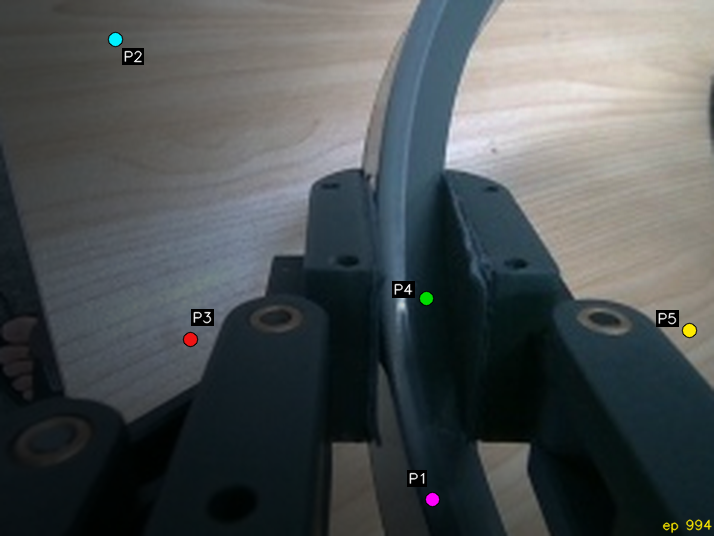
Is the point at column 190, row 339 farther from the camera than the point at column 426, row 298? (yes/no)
Yes
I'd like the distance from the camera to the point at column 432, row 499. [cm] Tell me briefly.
That's 8.3 cm.
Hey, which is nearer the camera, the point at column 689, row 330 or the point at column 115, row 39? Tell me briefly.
It's the point at column 115, row 39.
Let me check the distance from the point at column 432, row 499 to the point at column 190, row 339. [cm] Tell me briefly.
I'd say 13.8 cm.
